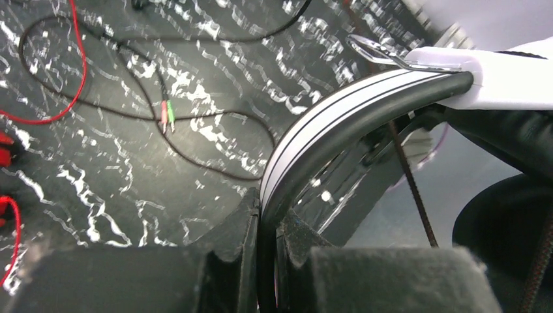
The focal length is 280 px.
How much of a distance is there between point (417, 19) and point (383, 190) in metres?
0.398

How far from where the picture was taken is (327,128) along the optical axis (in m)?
0.094

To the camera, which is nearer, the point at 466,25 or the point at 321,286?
the point at 321,286

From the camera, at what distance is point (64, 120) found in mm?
400

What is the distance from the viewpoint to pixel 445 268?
0.031 m

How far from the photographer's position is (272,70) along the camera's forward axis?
505 mm

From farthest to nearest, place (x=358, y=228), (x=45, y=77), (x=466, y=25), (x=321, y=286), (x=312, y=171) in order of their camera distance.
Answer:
(x=466, y=25) → (x=358, y=228) → (x=45, y=77) → (x=312, y=171) → (x=321, y=286)

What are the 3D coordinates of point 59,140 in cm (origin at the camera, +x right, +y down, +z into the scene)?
(-30.1, -2.7, 39.5)

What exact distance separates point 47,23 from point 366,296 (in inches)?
21.69

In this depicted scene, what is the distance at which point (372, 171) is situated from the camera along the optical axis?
0.540 m

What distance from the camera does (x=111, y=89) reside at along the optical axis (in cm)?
42.3

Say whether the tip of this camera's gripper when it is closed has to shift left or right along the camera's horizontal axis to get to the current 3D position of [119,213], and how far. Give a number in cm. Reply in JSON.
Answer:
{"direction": "left", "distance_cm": 21.8}

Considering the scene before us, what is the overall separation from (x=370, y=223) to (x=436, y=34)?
1.516ft

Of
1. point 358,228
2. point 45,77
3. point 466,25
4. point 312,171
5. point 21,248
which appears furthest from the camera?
point 466,25

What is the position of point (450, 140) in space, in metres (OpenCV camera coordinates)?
(0.389, -0.041, 0.607)

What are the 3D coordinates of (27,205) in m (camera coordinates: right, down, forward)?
(-0.330, 0.063, 0.375)

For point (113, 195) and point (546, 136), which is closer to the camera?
point (546, 136)

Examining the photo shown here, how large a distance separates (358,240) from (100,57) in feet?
1.727

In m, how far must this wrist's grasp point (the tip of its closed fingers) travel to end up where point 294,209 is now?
0.350

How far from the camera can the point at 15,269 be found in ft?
1.192

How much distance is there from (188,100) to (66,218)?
0.793ft

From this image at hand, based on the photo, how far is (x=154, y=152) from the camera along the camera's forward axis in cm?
43.1

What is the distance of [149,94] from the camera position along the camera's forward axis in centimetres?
43.9

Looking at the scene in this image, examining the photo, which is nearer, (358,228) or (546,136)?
(546,136)

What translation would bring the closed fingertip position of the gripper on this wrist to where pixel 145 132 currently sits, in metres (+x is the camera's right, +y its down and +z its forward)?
(-0.190, -0.058, 0.281)

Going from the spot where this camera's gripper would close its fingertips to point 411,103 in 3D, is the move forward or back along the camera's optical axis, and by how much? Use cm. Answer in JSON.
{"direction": "back", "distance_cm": 6.4}

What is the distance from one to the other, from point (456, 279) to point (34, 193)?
0.490 m
